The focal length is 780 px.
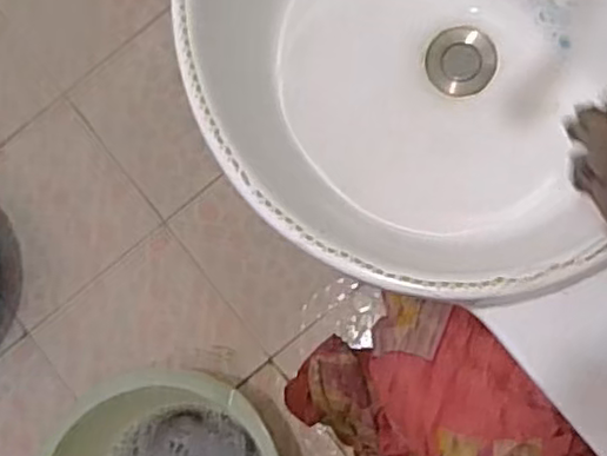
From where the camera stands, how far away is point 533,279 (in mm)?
527

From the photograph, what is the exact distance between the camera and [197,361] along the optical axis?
1.282 meters

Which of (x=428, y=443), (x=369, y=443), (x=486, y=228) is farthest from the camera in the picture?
(x=369, y=443)

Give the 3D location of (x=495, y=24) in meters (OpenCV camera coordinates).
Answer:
(0.166, -0.174, 0.674)

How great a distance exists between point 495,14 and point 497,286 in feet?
0.875

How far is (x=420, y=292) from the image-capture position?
0.535 m

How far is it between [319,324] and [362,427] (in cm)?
18.6

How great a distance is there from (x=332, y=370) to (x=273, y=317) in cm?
13.6

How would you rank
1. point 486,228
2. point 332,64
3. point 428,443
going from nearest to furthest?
point 486,228 → point 332,64 → point 428,443

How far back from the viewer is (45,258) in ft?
4.503

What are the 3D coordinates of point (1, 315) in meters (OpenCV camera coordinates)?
(-0.494, 0.147, 1.330)

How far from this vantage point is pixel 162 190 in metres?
1.357

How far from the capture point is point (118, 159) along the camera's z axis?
1.373 meters

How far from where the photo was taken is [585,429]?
20.99 inches

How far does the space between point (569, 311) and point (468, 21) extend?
0.274 m

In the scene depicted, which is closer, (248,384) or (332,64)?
(332,64)

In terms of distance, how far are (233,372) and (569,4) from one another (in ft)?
2.734

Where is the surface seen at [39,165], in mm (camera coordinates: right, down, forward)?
(-450, -104, 1401)

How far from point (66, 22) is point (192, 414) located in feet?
2.366

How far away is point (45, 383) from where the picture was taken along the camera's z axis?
1266mm

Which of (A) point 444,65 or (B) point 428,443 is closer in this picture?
(A) point 444,65

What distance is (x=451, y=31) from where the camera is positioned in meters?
0.688

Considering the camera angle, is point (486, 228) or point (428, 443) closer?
point (486, 228)
